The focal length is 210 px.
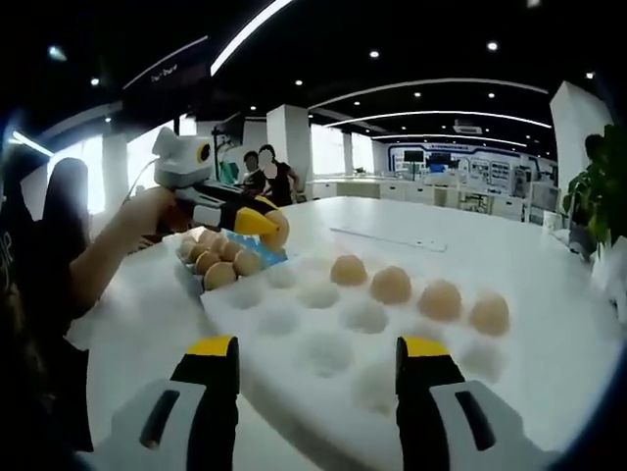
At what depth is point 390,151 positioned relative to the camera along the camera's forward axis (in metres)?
6.162

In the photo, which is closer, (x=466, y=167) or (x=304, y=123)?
(x=304, y=123)

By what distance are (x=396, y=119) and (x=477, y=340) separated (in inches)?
261.03

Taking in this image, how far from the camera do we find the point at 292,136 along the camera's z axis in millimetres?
4057

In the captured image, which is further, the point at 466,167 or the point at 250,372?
the point at 466,167

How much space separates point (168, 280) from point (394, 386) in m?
0.375

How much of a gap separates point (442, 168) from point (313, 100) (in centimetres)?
310.4

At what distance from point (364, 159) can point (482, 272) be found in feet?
21.739

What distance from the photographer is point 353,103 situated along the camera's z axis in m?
4.199

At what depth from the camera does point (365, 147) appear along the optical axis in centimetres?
608.6

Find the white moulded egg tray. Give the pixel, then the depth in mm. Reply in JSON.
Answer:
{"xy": [323, 348], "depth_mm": 137}

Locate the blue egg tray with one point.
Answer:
(265, 257)

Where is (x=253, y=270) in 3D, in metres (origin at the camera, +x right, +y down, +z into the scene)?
(-0.082, 0.035, 0.252)

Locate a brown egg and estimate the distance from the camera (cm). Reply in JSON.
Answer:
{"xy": [277, 233], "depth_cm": 23.8}

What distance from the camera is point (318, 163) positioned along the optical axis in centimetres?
556.8

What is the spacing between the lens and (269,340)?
0.146m

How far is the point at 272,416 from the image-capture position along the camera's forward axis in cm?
10.2

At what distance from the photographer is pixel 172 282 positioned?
11.45 inches

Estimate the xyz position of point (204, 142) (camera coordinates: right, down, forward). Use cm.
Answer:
(-14.1, -12.5, 20.6)
